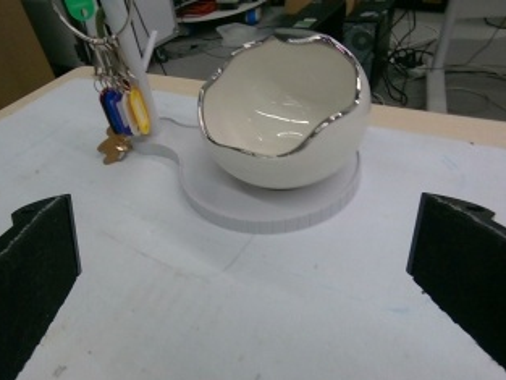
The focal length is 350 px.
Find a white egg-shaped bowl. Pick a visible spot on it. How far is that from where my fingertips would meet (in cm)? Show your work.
Where the fingertips would meet: at (233, 220), depth ≈ 11.2 cm
White egg-shaped bowl: at (285, 101), depth ≈ 32.6 cm
Forward = object depth - fingertip depth = 32.6 - 11.2 = 21.4 cm
Right of the fingertips ≈ 6.6 cm
Down from the fingertips ≈ -9.5 cm
Total distance = √(forward² + right² + down²) = √(21.4² + 6.6² + (-9.5)²) = 24.3 cm
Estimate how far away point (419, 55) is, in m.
1.738
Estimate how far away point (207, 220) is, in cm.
30.4
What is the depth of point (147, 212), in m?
0.326
